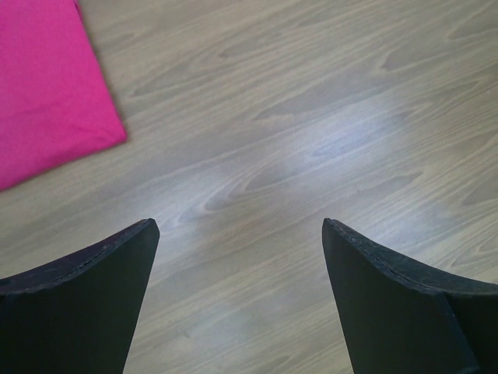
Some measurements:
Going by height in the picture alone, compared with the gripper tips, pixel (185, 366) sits lower.
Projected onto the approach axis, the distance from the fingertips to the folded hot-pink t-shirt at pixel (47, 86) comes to 9 in.
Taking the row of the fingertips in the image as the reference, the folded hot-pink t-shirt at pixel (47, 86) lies above it.
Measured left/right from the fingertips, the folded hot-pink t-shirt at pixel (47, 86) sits 9 in left.
